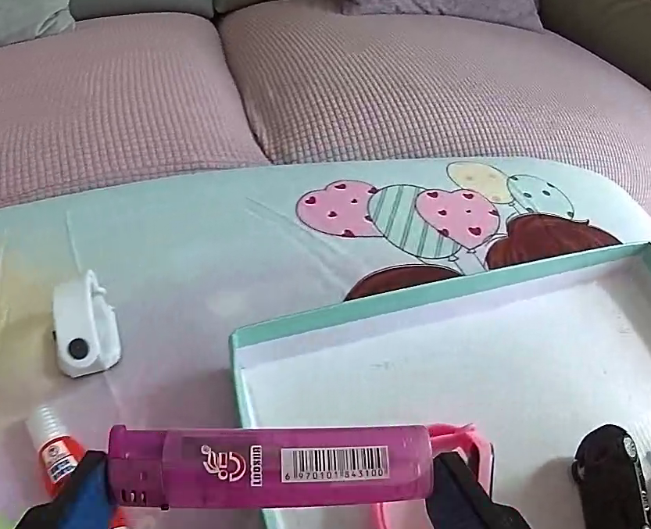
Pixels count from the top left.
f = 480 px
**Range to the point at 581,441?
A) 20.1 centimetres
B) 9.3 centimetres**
A) 20.1 centimetres

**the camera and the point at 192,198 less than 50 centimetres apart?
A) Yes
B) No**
A) Yes

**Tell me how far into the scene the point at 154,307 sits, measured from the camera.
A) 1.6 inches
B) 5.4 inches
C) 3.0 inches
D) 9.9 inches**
D) 9.9 inches

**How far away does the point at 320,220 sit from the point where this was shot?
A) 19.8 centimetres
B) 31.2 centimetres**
B) 31.2 centimetres

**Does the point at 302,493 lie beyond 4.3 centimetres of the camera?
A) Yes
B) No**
A) Yes

